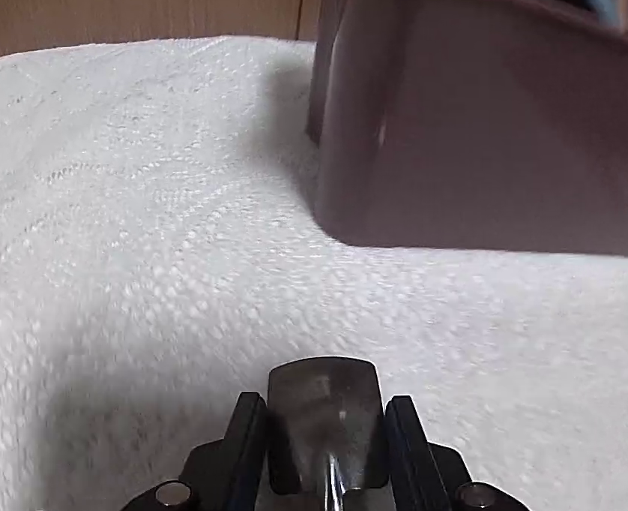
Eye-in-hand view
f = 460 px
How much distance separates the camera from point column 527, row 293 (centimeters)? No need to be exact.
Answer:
In camera coordinates, point column 527, row 293 has a depth of 16 centimeters.
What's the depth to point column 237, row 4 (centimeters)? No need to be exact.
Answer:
The camera is separated from point column 237, row 4 by 23 centimeters.
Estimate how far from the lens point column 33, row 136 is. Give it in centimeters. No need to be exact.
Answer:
In this image, the depth of point column 33, row 136 is roughly 18 centimeters.
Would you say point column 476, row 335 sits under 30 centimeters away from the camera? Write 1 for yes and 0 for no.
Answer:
1
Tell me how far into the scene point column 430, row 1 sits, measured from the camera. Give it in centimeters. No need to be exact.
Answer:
In camera coordinates, point column 430, row 1 has a depth of 9 centimeters.
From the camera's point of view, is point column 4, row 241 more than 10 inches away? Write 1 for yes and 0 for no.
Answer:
0
